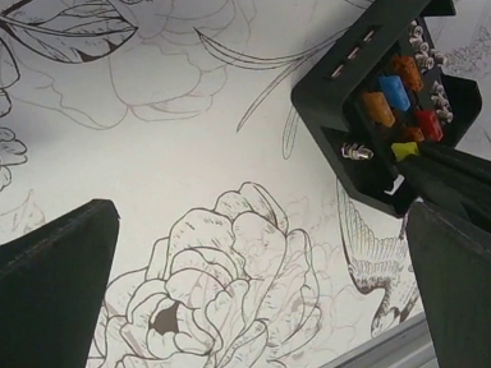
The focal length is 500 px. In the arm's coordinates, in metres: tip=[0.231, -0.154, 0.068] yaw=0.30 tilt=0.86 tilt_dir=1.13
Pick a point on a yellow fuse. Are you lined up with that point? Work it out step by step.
Yellow fuse: at (403, 148)
Where the gripper would land, going straight down: (150, 159)
Gap right in the picture ≈ 0.116 m
Gap up in the picture ≈ -0.009 m (measured in the arm's xy plane; from this camera angle, the point appears above the landing spot)
Picture right, in the arm's axes = (cos(yaw), sin(yaw)) = (cos(0.30), sin(0.30)) = (0.955, 0.296)
Picture up, in the arm's axes = (-sin(yaw), cos(yaw)) = (-0.296, 0.955)
Move = gap right × picture right + gap up × picture up = 0.116 × (0.955, 0.296) + (-0.009) × (-0.296, 0.955) = (0.113, 0.026) m
Target = tip + move = (0.231, -0.154) + (0.113, 0.026) = (0.344, -0.128) m
Distance to move = √(0.113² + 0.026²) = 0.116 m
Lined up (within 0.02 m)? 0.116 ≥ 0.02, so no
